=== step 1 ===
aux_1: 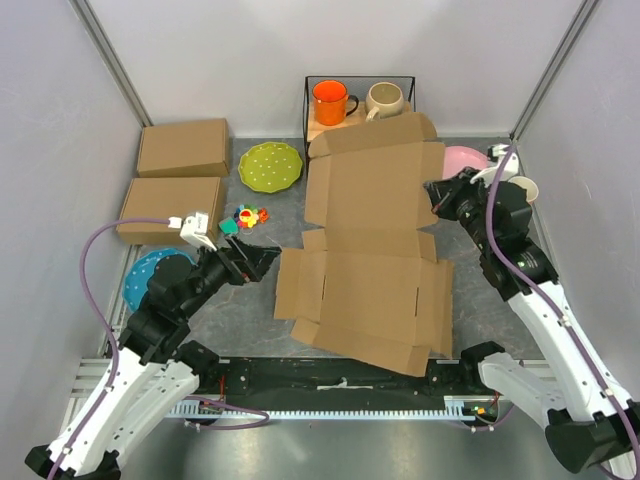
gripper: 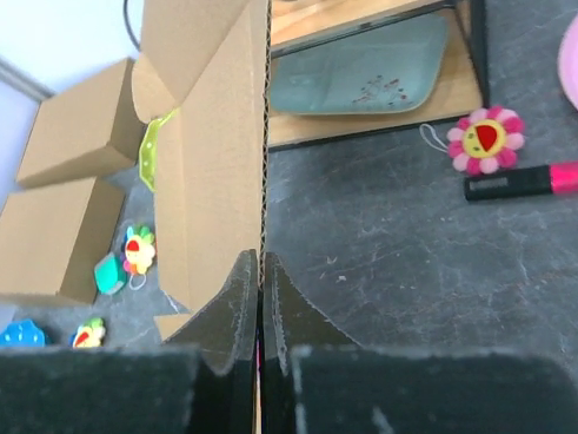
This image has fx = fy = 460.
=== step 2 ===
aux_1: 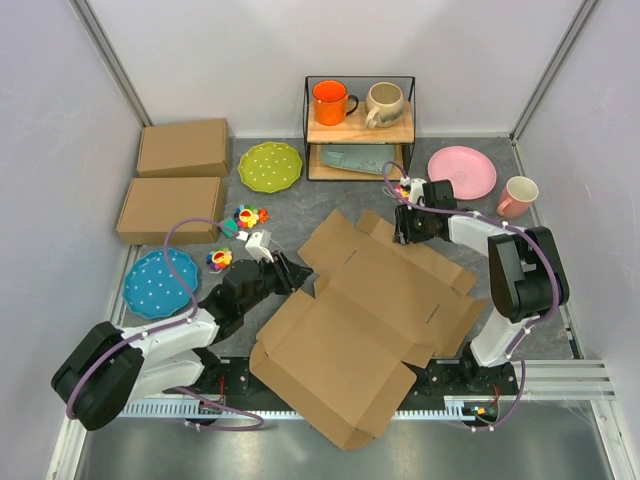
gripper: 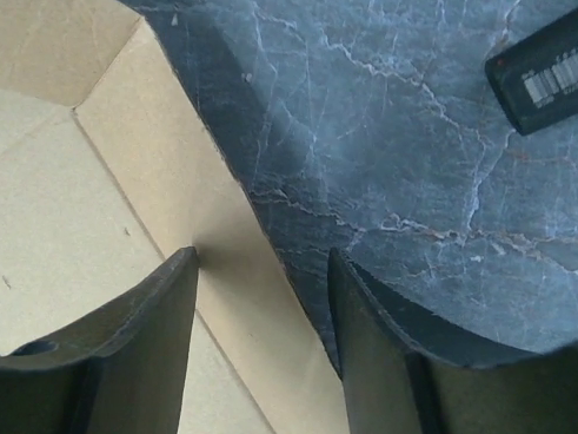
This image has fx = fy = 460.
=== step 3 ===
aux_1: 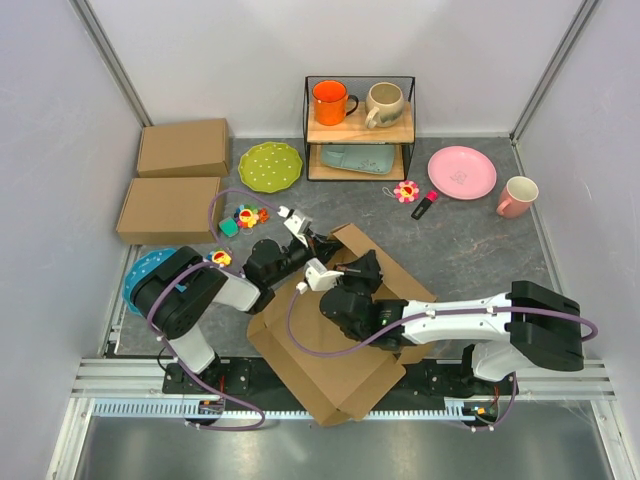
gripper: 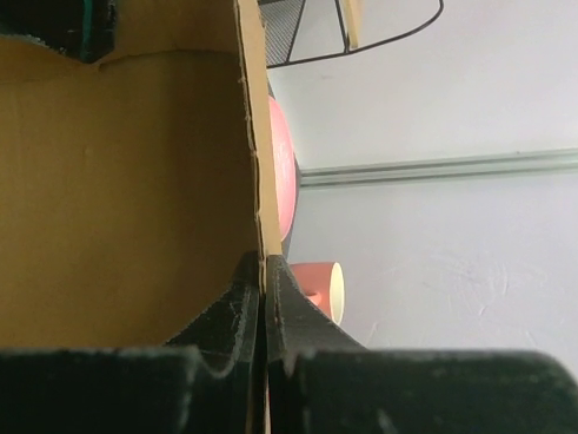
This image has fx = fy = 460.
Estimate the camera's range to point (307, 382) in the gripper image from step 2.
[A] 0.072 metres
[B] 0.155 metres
B
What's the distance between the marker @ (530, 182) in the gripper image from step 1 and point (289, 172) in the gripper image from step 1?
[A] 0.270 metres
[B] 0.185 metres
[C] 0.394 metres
A
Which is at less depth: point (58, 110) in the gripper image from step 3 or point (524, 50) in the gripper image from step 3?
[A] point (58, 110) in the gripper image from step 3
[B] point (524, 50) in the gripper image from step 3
A
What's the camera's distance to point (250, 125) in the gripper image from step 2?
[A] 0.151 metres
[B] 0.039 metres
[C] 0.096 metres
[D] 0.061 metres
A
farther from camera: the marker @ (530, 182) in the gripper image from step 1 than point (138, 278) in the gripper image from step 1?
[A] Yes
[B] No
B
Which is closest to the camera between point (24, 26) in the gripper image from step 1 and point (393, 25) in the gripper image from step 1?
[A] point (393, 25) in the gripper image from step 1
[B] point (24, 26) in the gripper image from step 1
A
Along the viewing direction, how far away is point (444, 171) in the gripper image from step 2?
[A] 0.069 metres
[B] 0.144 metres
B
